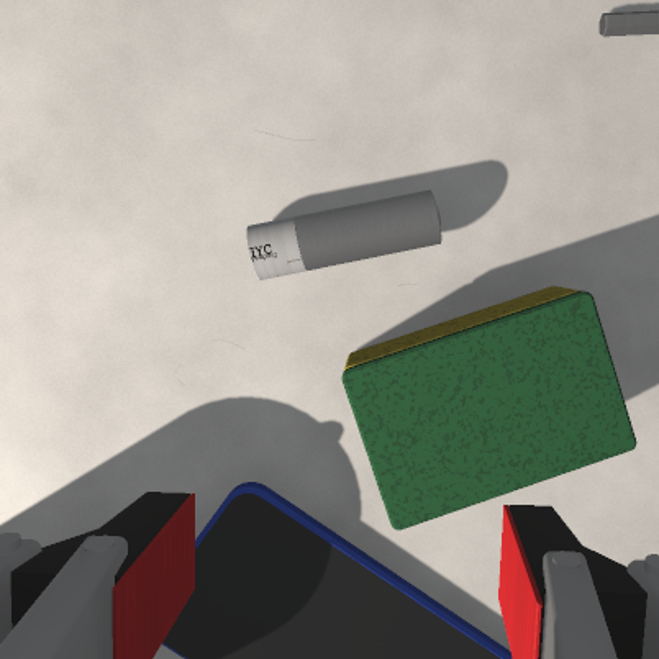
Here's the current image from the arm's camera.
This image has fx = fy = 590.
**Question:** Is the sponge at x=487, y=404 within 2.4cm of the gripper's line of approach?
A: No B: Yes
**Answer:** A

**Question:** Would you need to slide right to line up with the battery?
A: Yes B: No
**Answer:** B

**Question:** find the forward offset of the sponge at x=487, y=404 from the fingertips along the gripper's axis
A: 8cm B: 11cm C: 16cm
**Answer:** A

